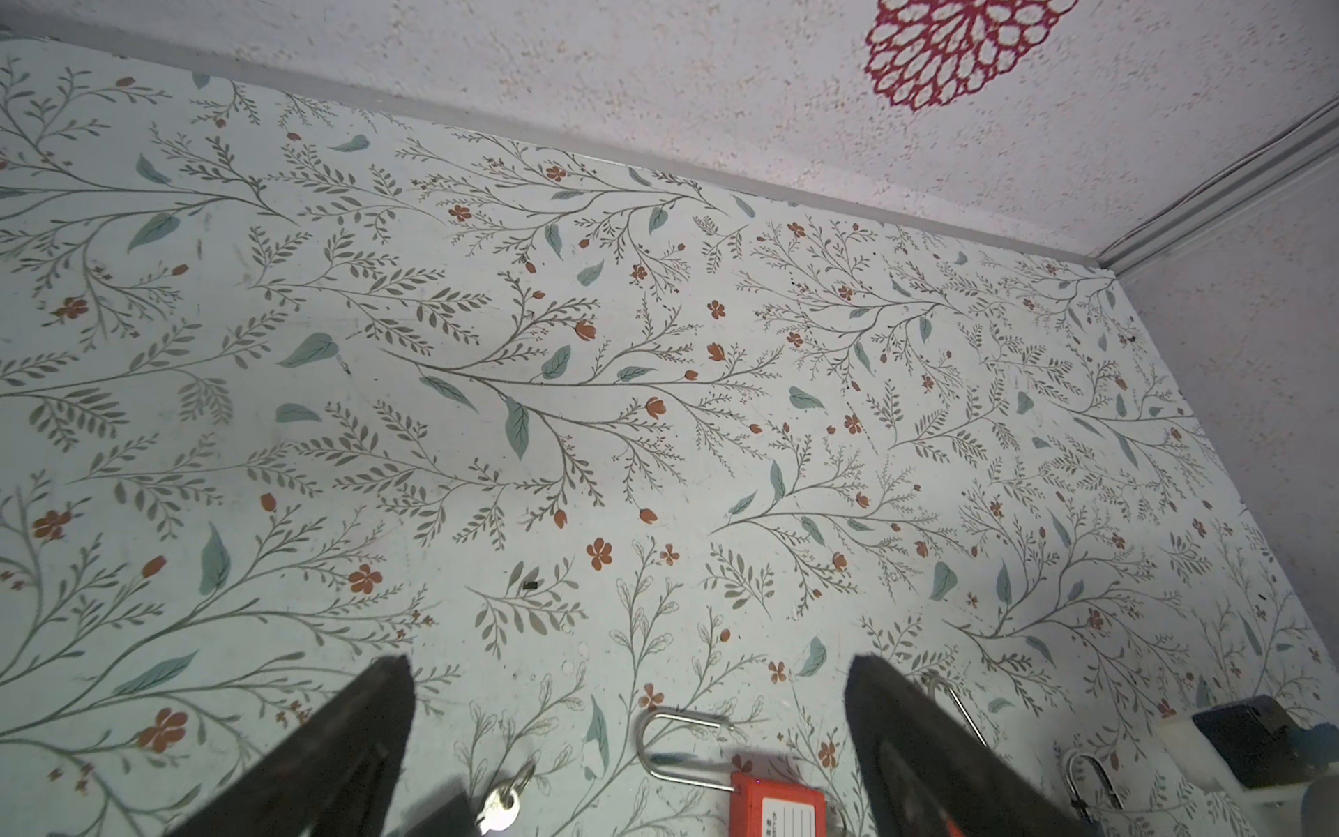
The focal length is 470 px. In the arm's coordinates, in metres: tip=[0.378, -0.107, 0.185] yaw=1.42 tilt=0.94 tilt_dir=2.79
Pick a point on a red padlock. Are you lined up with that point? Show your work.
Red padlock: at (774, 809)
Going straight down, the gripper lands at: (533, 666)
Error right in the image ≈ 0.126 m
Error up in the image ≈ -0.063 m
Image right, in the arm's axes = (cos(yaw), sin(yaw)) = (cos(1.42), sin(1.42)) = (0.150, 0.989)
Image up, in the arm's axes = (-sin(yaw), cos(yaw)) = (-0.989, 0.150)
Move = error right × image right + error up × image up = 0.126 × (0.150, 0.989) + (-0.063) × (-0.989, 0.150) = (0.081, 0.115) m
Goal = tip + move = (0.378, -0.107) + (0.081, 0.115) = (0.459, 0.008) m
Distance to move = √(0.081² + 0.115²) = 0.141 m
Lined up (within 0.02 m)? 0.141 ≥ 0.02, so no
